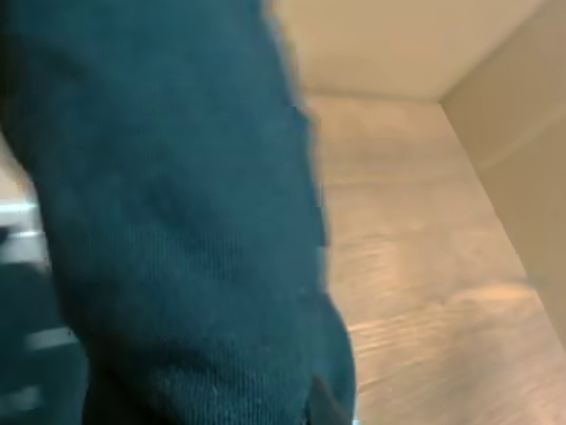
1. Is it the case that the surface at (x=348, y=279) lies farther from the camera than the surface at (x=74, y=239)?
a) Yes
b) No
a) Yes
2. Distance of the surface at (x=245, y=417) from the lens?
a) 51 millimetres
b) 71 millimetres
b) 71 millimetres
3. What is the depth value of the surface at (x=511, y=314)?
a) 1784 millimetres
b) 434 millimetres
c) 880 millimetres
c) 880 millimetres
4. Is the surface at (x=157, y=240) further back in the scene than the surface at (x=471, y=199)?
a) Yes
b) No
b) No
